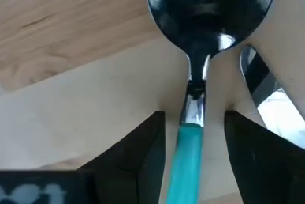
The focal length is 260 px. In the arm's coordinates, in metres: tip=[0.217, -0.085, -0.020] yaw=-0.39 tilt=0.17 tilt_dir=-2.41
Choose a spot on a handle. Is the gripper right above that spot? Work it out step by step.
Handle: pixel (187, 151)
Spot straight below the gripper: (198, 123)
Error right in the picture ≈ -0.004 m
Error up in the picture ≈ -0.006 m
Picture right, in the arm's axes = (cos(yaw), sin(yaw)) = (cos(-0.39), sin(-0.39)) = (0.925, -0.380)
Picture up, in the arm's axes = (-sin(yaw), cos(yaw)) = (0.380, 0.925)
Move = error right · picture right + error up · picture up = -0.004 · (0.925, -0.380) + (-0.006) · (0.380, 0.925) = (-0.006, -0.004) m
New position = tip + move = (0.217, -0.085) + (-0.006, -0.004) = (0.211, -0.089) m
Distance to move = √((-0.006)² + (-0.004)²) = 0.007 m
Lined up (within 0.02 m)? 0.007 < 0.02, so yes
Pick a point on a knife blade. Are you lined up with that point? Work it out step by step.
Knife blade: pixel (267, 104)
Spot straight below the gripper: (198, 123)
Error right in the picture ≈ 0.027 m
Error up in the picture ≈ 0.011 m
Picture right, in the arm's axes = (cos(yaw), sin(yaw)) = (cos(-0.39), sin(-0.39)) = (0.925, -0.380)
Picture up, in the arm's axes = (-sin(yaw), cos(yaw)) = (0.380, 0.925)
Move = error right · picture right + error up · picture up = 0.027 · (0.925, -0.380) + 0.011 · (0.380, 0.925) = (0.029, 0.000) m
New position = tip + move = (0.217, -0.085) + (0.029, 0.000) = (0.246, -0.085) m
Distance to move = √(0.029² + 0.000²) = 0.029 m
Lined up (within 0.02 m)? 0.029 ≥ 0.02, so no
